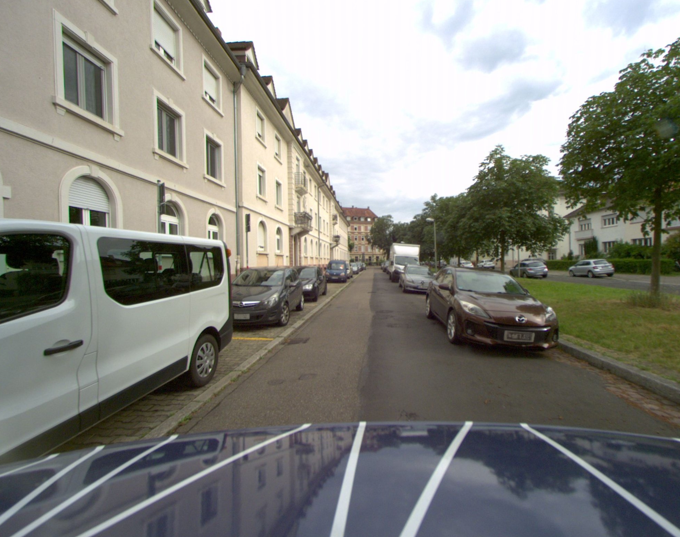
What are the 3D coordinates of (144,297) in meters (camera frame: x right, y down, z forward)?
(-1.86, 0.28, 3.20)

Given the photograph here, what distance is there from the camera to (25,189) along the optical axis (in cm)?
625

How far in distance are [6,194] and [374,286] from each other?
1306 centimetres

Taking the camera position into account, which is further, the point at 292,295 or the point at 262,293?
the point at 292,295

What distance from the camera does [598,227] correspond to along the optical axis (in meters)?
34.1

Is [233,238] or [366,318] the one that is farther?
[233,238]

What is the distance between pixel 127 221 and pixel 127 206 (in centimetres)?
39

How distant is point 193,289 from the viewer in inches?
168

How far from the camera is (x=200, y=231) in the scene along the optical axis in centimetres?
1196

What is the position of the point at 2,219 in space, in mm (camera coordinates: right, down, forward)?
(-5799, -857, 5912)

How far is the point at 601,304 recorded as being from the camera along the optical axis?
306 inches

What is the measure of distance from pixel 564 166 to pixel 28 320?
1030 centimetres

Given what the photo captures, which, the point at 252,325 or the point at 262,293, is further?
the point at 262,293

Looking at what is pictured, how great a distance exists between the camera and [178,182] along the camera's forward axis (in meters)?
10.9

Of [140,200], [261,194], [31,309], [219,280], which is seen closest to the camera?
[31,309]

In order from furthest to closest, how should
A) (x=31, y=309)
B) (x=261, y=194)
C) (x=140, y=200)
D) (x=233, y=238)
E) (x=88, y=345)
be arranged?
(x=261, y=194) → (x=233, y=238) → (x=140, y=200) → (x=88, y=345) → (x=31, y=309)

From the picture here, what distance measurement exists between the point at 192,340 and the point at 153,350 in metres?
0.64

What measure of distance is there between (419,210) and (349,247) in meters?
42.2

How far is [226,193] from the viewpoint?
46.1 ft

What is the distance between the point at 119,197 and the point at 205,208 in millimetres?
4039

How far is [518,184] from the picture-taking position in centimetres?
1596

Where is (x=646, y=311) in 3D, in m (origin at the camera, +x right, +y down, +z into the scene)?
(7.03, 0.98, 6.68)

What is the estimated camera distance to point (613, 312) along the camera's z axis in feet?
22.2
